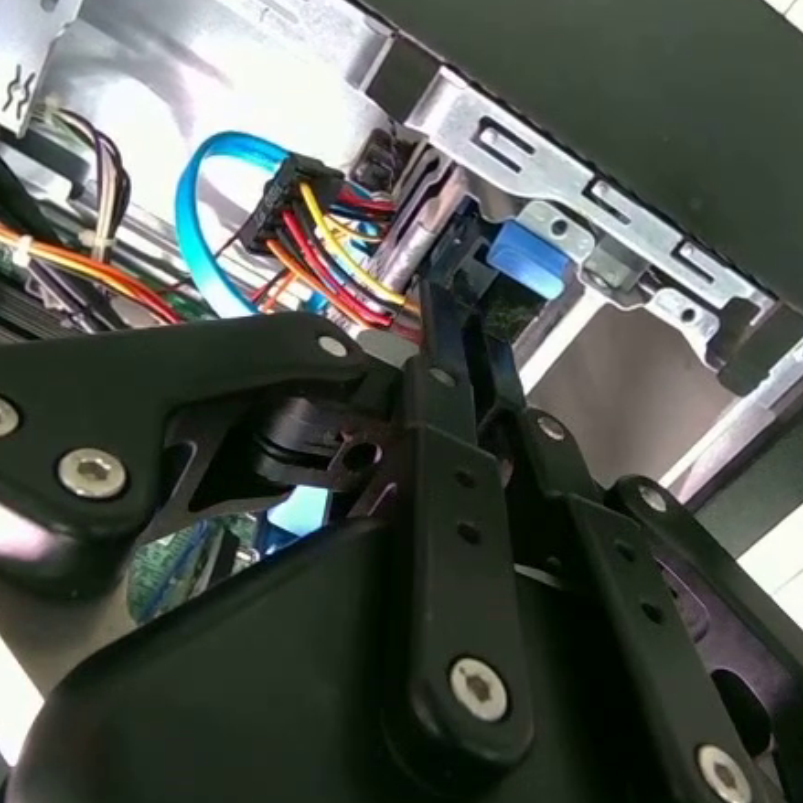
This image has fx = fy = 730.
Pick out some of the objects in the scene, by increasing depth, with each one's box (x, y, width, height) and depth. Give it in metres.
1. blue plastic latch: [487, 221, 82, 79]; 0.150 m
2. blue flat cable: [176, 132, 113, 186]; 0.150 m

